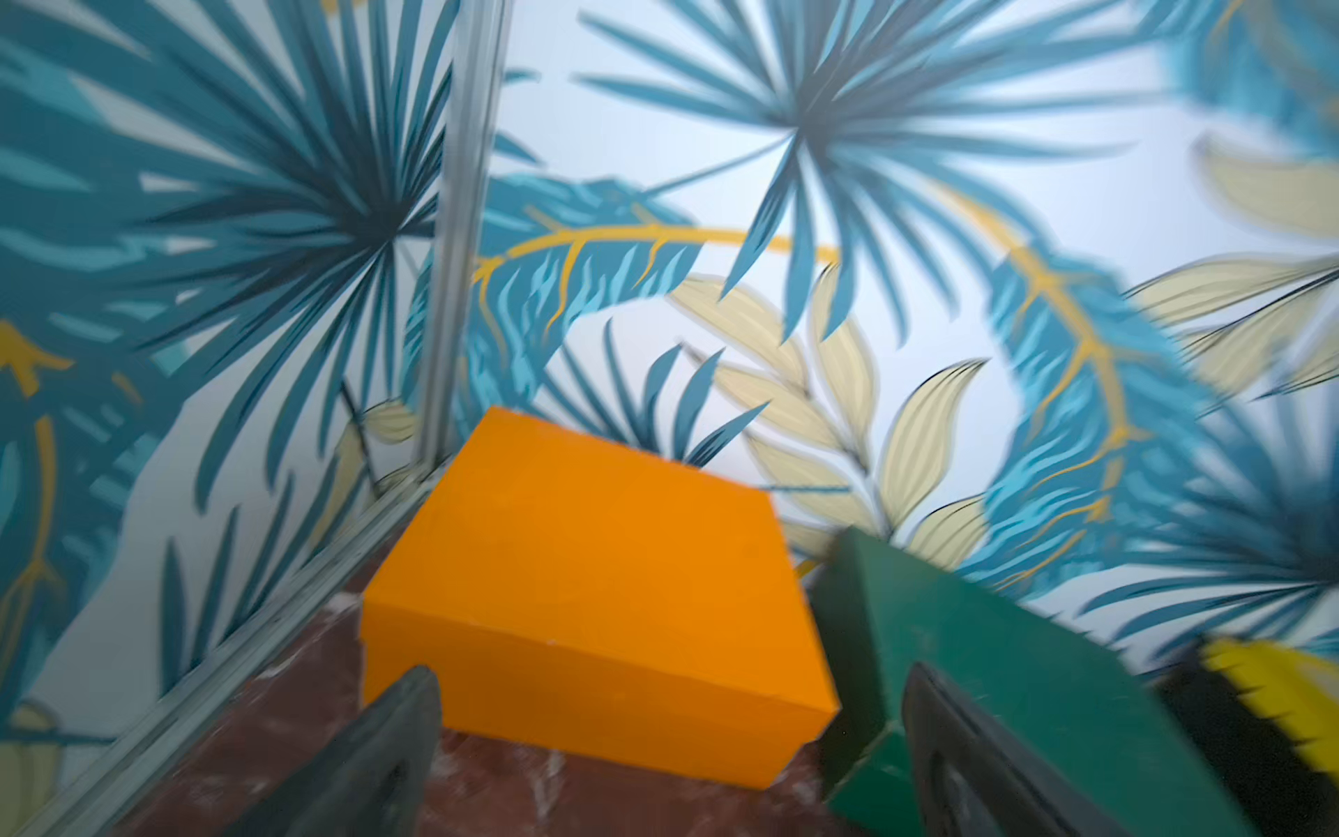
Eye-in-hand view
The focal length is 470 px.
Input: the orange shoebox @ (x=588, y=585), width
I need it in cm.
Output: 33.8cm
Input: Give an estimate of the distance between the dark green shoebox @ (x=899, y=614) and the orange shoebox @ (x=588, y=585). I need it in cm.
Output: 31.7cm
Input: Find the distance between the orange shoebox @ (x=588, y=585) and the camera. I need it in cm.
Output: 35.9cm
